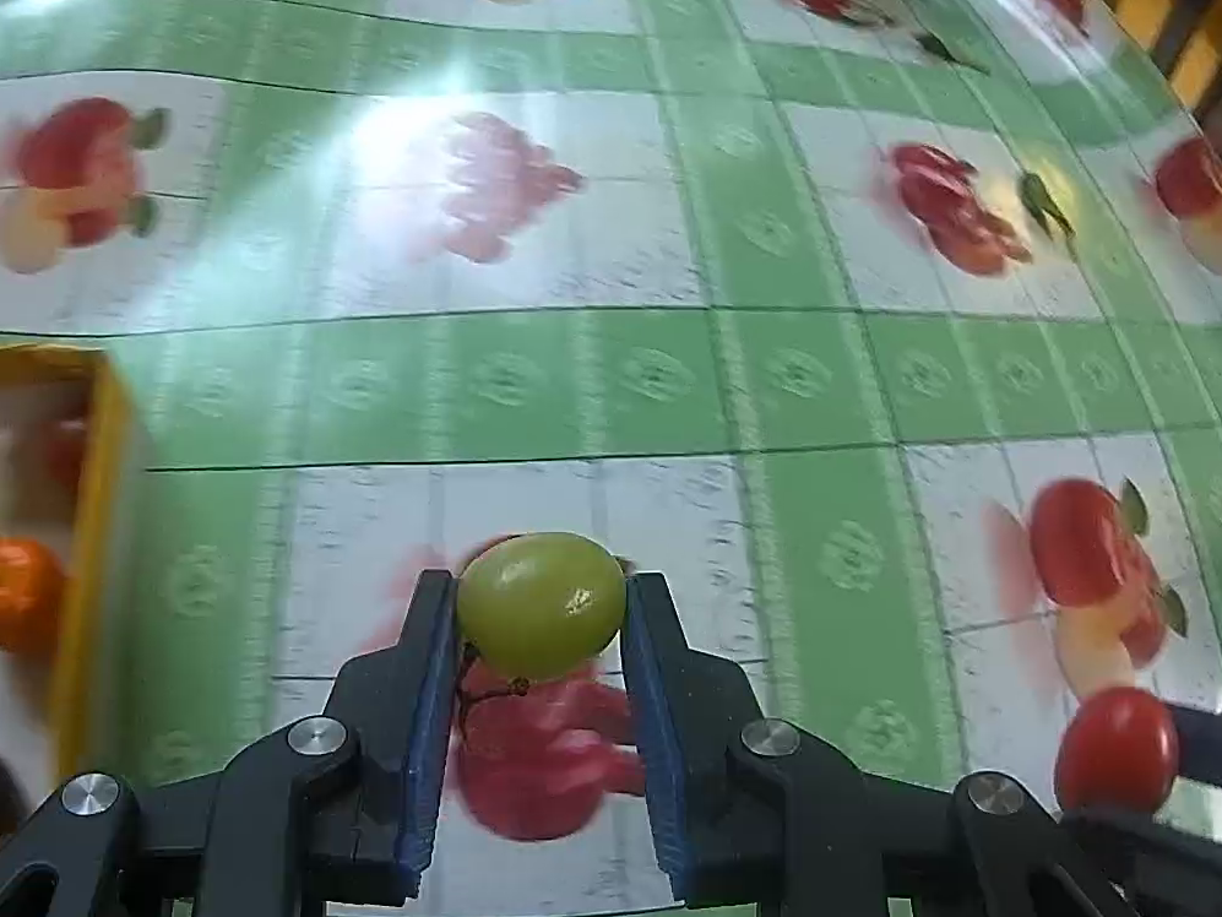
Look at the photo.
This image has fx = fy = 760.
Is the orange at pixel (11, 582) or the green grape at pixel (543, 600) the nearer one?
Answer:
The green grape, by the look of it.
